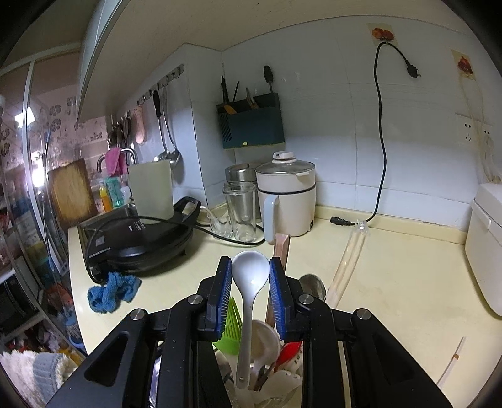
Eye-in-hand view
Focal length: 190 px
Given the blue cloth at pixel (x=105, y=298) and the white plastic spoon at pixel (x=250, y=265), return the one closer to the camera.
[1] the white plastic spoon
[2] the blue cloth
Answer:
[1] the white plastic spoon
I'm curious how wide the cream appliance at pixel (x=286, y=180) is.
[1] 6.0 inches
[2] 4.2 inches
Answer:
[1] 6.0 inches
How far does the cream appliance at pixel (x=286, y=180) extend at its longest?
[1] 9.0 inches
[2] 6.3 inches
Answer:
[1] 9.0 inches
